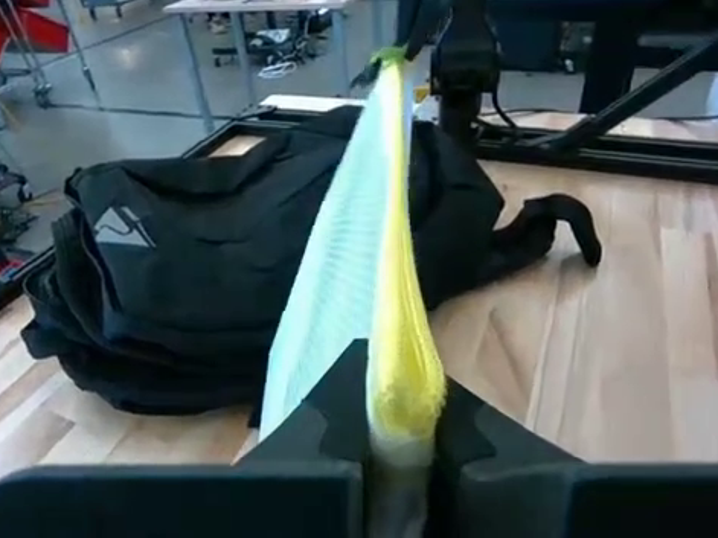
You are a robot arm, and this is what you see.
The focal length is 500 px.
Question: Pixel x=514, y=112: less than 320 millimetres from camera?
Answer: no

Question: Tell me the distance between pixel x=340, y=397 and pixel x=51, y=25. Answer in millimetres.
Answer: 4644

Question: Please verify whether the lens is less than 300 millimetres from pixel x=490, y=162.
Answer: no

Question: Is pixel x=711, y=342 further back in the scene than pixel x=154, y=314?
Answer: yes

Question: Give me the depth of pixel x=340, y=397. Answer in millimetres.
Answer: 75

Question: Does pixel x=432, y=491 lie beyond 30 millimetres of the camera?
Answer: yes

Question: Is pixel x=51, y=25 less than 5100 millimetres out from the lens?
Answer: yes

